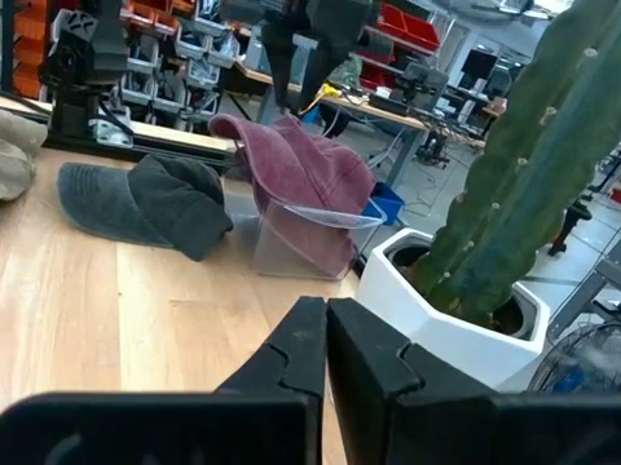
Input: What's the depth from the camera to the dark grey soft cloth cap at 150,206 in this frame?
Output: ~45.9 centimeters.
